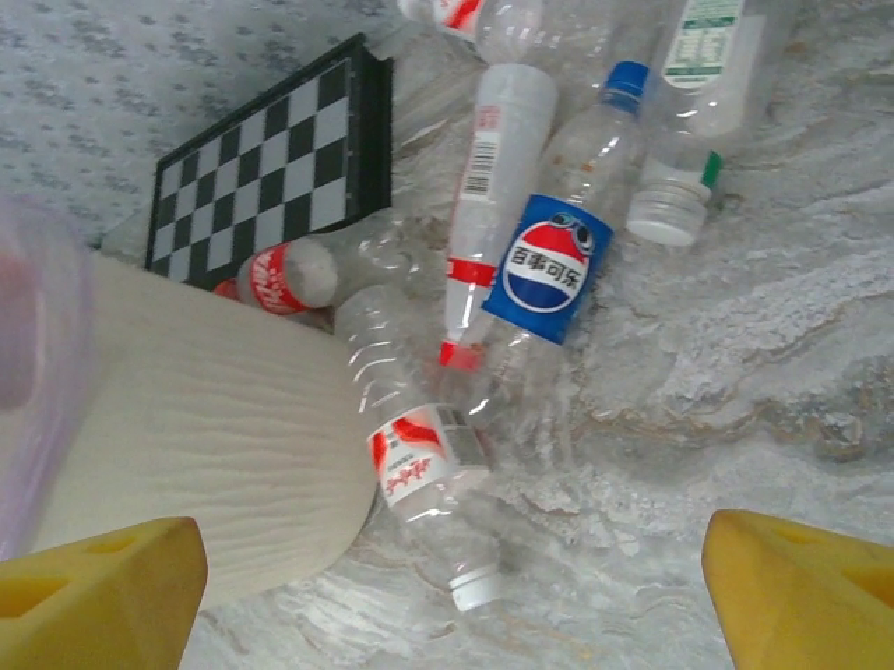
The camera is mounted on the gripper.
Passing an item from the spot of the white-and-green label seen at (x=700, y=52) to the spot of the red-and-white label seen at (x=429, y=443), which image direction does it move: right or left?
Left.
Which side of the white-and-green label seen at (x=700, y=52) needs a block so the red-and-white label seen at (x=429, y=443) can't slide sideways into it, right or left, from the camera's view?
Left.
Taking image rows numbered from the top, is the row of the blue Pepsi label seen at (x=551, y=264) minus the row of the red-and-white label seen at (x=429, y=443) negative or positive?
Negative.
